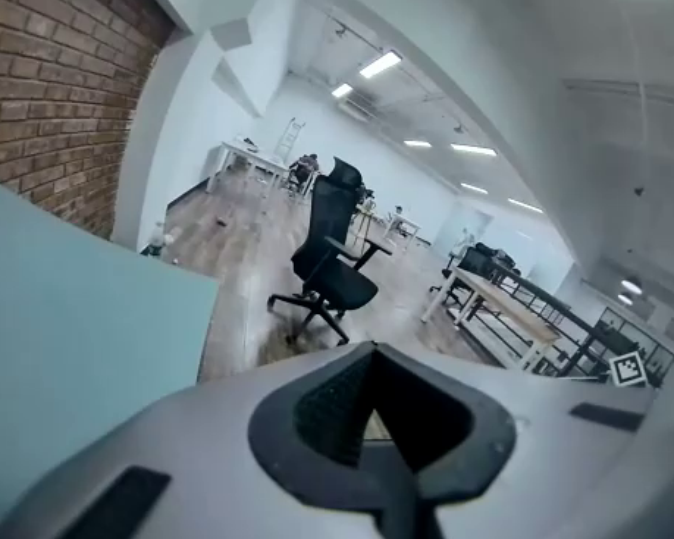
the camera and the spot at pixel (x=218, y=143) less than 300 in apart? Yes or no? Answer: Yes.
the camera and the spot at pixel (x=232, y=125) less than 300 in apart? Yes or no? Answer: Yes.
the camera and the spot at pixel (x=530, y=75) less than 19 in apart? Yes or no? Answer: No.
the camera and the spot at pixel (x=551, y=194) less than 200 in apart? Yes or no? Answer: Yes.
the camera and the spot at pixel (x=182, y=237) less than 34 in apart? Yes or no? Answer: No.
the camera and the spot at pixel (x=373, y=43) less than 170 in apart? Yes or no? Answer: Yes.
